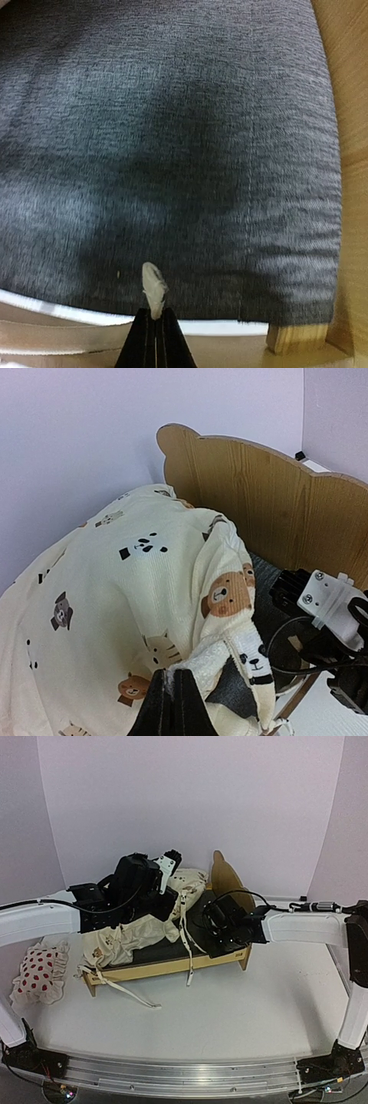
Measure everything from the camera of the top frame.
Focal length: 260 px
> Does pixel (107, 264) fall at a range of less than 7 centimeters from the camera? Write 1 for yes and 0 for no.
0
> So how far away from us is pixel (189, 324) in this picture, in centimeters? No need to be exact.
12 centimeters
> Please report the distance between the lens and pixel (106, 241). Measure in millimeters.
121 millimeters
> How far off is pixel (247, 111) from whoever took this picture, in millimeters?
137 millimeters
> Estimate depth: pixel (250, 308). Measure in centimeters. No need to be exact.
12 centimeters
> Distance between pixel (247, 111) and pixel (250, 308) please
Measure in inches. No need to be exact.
4 inches
